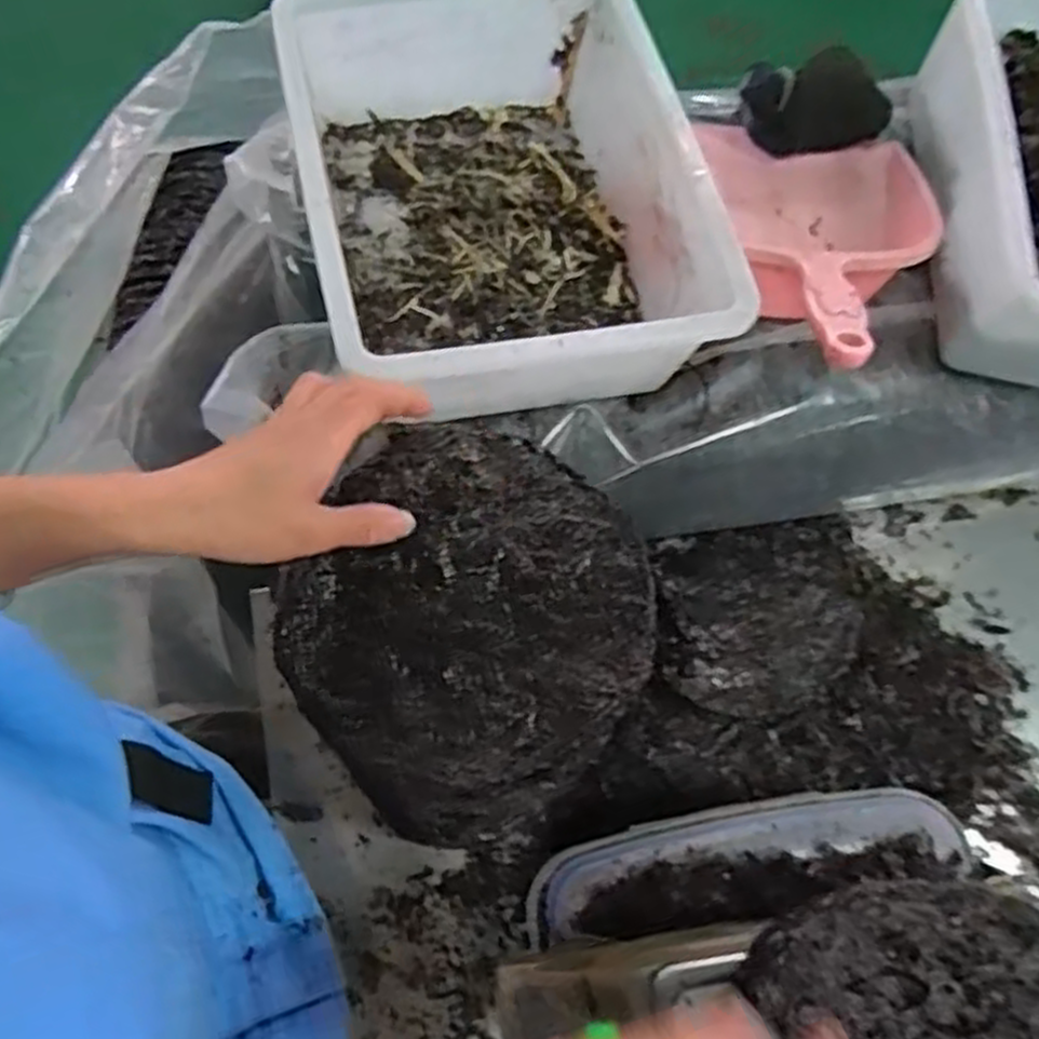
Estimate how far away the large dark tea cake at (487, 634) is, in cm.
47.7
